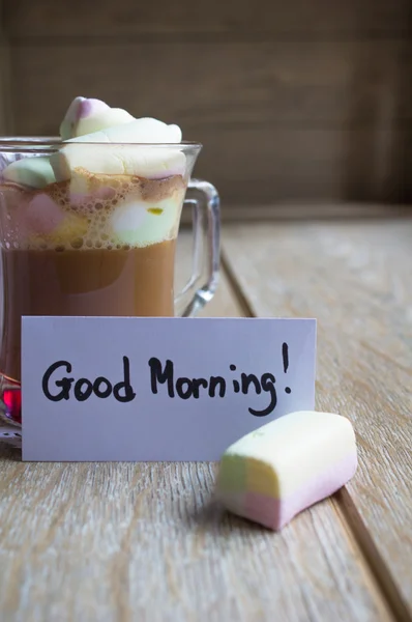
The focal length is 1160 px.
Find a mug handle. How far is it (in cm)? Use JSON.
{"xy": [202, 249], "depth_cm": 45.7}
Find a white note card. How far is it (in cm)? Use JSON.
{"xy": [158, 385], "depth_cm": 35.8}
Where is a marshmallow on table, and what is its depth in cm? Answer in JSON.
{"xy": [287, 467], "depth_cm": 31.4}
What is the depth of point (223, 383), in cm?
35.9
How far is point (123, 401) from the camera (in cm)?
35.8
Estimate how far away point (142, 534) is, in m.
0.32
